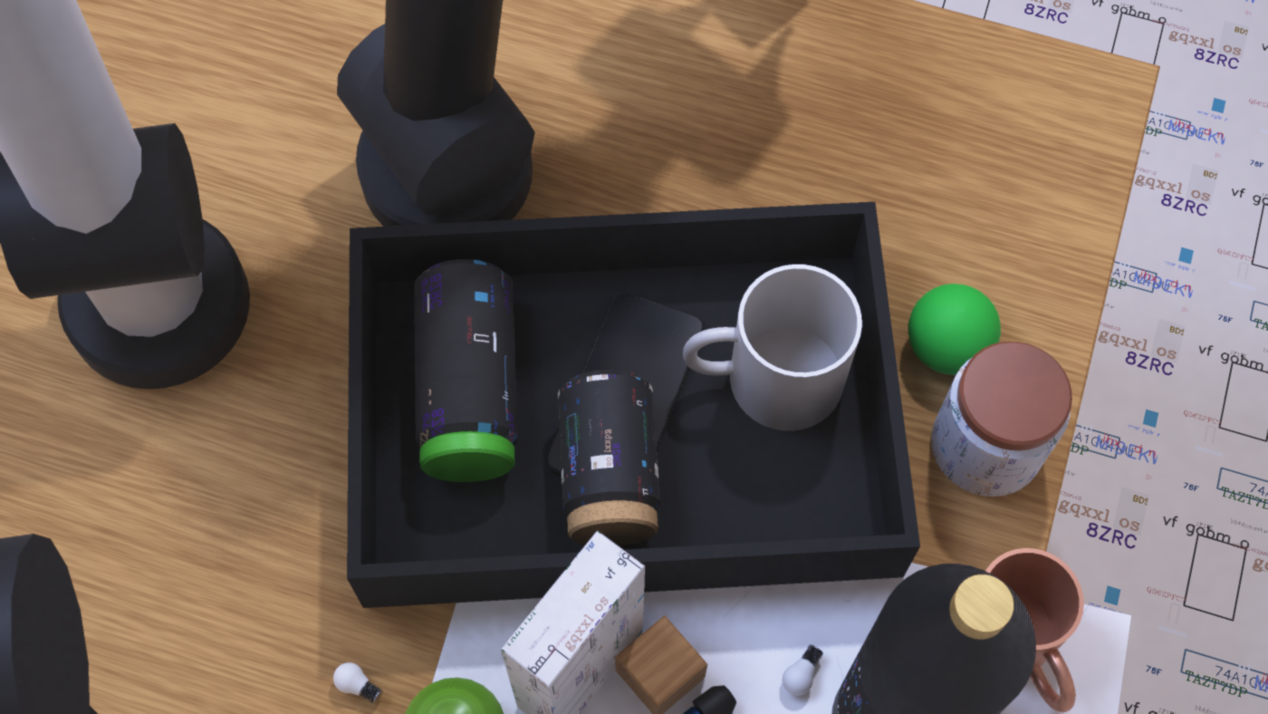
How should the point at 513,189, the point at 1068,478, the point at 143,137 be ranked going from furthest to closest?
the point at 1068,478 → the point at 513,189 → the point at 143,137

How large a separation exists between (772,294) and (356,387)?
29.9 centimetres

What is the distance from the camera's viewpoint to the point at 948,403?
3.832ft

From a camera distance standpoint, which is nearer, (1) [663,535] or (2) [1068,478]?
(1) [663,535]

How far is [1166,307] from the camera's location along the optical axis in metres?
2.06

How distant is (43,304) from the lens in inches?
50.41

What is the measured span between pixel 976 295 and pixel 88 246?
2.007 ft

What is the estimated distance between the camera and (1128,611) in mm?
1914

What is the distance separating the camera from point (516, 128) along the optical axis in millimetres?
1215

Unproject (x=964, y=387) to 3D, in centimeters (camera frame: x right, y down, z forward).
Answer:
(22.2, 2.0, 114.3)

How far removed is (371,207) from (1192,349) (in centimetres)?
115.2

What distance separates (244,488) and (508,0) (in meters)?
0.46

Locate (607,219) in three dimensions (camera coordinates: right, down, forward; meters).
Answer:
(-0.019, -0.099, 1.223)

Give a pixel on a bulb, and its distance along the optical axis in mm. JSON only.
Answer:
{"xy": [356, 682], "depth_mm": 1151}

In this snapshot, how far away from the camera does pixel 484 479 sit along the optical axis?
1.21m

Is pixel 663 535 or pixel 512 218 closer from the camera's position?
pixel 663 535

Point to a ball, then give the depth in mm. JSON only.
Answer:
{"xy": [952, 326], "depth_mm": 1207}

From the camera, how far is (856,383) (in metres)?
1.25

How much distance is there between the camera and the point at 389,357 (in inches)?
49.54
